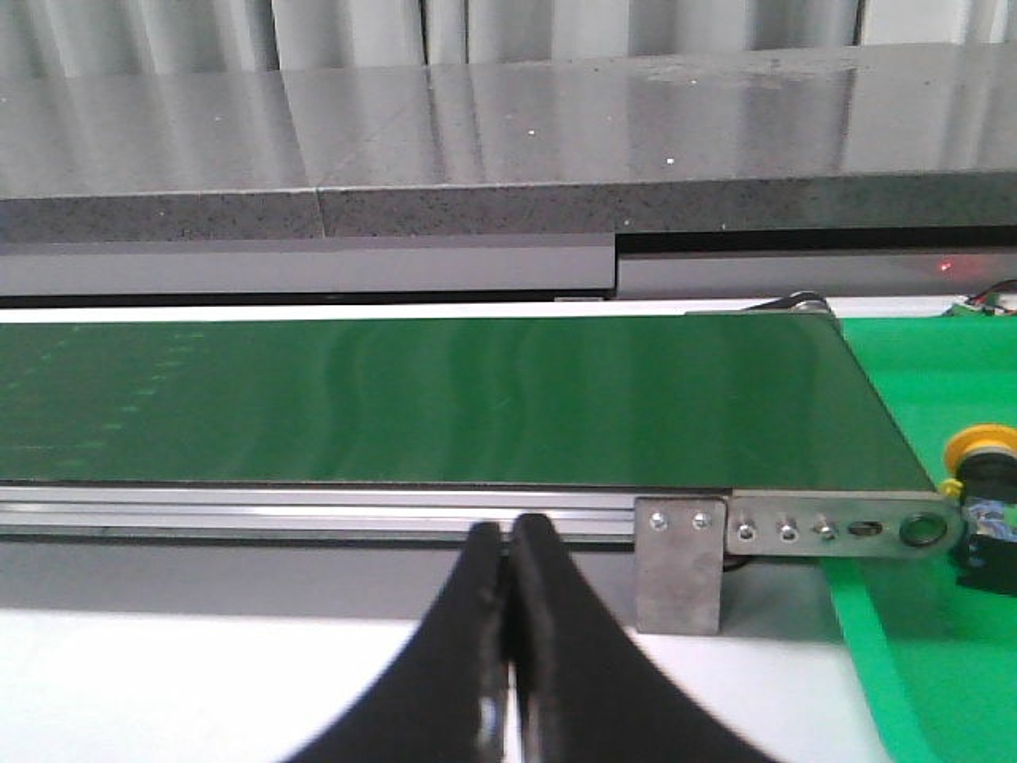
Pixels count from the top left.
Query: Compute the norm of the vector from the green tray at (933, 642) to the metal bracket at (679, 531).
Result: 0.108 m.
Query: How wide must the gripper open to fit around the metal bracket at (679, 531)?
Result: 0.032 m.
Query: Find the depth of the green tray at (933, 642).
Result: 0.300 m.
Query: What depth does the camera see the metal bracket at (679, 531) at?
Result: 0.292 m.
